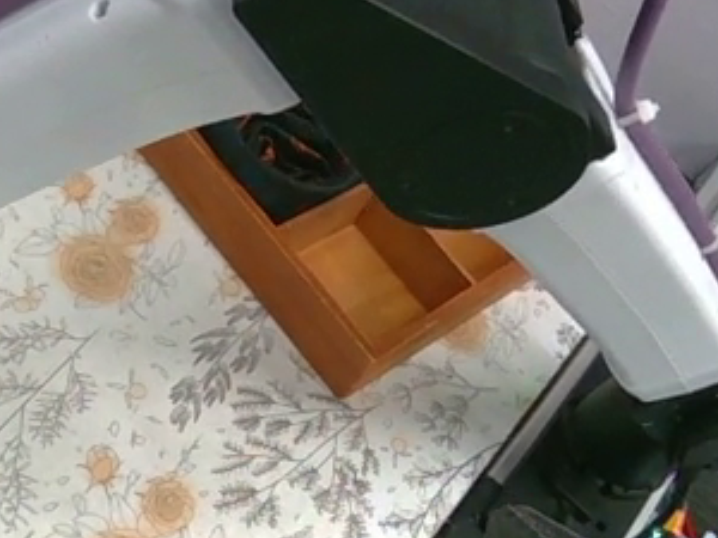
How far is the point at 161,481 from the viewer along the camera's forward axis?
50.6cm

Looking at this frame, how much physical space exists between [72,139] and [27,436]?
0.759 ft

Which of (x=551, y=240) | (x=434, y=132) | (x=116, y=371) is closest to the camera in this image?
(x=434, y=132)

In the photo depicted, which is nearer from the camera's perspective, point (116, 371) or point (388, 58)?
point (388, 58)

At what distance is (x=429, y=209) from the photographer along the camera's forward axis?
322 millimetres

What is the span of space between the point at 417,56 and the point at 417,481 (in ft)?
1.118

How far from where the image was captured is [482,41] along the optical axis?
27.5 cm

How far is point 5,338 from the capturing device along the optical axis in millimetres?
516

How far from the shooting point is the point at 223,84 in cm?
29.5

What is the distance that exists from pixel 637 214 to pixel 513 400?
255mm

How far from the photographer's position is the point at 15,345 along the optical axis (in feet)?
1.692

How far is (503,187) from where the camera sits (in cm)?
31.7

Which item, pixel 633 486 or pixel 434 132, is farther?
pixel 633 486

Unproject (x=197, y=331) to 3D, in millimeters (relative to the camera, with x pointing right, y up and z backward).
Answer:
(-90, -35, -563)

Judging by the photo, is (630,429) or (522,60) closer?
(522,60)

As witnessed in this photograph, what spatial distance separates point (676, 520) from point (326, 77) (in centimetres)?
44.5

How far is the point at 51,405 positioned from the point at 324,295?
0.154m

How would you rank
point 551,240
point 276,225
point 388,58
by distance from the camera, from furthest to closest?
1. point 276,225
2. point 551,240
3. point 388,58

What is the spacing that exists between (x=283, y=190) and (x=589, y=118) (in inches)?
10.94

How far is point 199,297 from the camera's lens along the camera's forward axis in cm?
57.6

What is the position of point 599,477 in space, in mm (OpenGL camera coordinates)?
(133, -118, -591)

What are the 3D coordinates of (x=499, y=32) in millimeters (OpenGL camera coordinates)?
(35, 60, -282)

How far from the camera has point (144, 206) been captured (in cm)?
59.5
